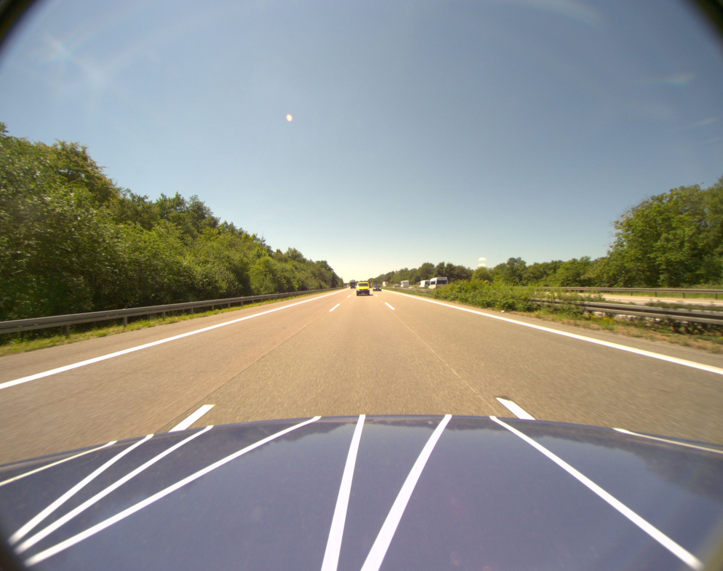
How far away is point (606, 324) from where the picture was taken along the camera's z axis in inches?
328

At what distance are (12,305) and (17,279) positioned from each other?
1.95 metres

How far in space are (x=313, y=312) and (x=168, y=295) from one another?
42.4 feet

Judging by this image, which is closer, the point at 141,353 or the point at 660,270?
the point at 141,353

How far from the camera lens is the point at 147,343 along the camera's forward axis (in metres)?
7.96

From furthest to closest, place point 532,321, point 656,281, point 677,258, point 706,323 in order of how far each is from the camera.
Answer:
point 656,281 > point 677,258 > point 532,321 > point 706,323

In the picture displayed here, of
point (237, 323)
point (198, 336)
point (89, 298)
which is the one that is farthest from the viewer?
point (89, 298)

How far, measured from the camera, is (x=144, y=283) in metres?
17.7

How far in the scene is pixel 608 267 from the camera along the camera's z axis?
105 ft

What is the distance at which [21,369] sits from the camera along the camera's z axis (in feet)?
18.3

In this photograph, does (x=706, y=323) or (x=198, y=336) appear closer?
(x=706, y=323)

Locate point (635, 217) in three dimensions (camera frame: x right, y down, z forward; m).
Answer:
(38.60, -9.99, 35.90)

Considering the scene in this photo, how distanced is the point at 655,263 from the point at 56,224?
48142 millimetres

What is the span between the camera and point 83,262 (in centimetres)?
1548

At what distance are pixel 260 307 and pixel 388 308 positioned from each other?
1026 centimetres

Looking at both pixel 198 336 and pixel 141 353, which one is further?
pixel 198 336

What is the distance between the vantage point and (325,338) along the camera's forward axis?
804 cm

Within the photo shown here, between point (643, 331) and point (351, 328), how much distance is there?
9103 millimetres

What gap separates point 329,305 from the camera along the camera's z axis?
19857 millimetres

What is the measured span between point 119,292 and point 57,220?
660 cm

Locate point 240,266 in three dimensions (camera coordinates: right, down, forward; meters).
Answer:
(-14.11, -2.48, 29.23)

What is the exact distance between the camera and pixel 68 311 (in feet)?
40.9

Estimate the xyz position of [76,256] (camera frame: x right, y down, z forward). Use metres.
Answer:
(-17.18, -1.91, 15.24)
